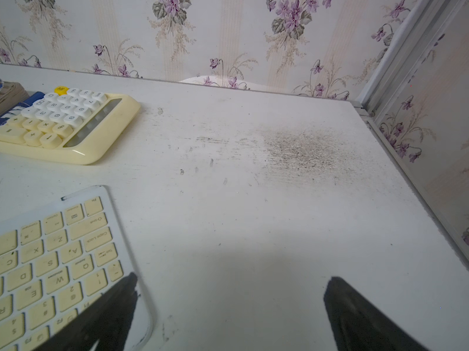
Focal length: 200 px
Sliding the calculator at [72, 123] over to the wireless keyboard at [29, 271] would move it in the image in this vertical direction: down.
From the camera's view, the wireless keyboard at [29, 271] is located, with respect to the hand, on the left.
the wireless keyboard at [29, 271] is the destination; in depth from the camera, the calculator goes closer
